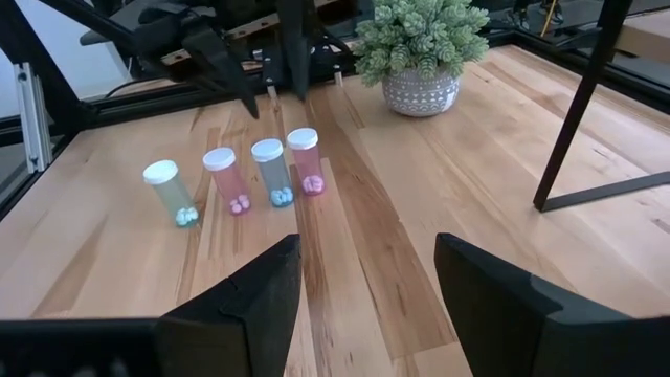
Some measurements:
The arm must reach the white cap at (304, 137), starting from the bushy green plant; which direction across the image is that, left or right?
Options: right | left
left
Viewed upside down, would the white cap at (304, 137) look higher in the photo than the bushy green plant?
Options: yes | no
yes
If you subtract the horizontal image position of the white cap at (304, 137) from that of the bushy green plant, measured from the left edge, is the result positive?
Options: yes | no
yes
